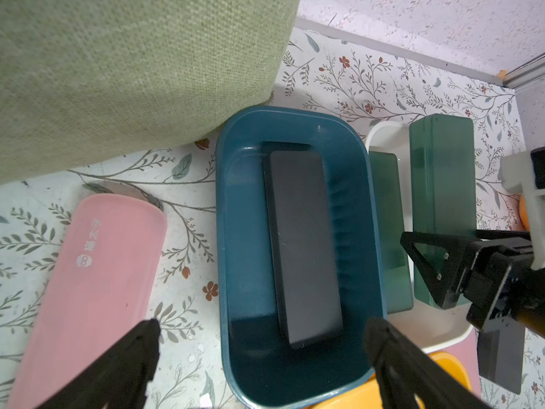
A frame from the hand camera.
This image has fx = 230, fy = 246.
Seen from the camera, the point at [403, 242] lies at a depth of 263mm.
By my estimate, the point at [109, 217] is 204mm from the camera.
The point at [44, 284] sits 188mm from the camera.
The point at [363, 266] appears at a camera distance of 245mm.
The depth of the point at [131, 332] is 87mm.
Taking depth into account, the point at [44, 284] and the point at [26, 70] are 185mm apart.
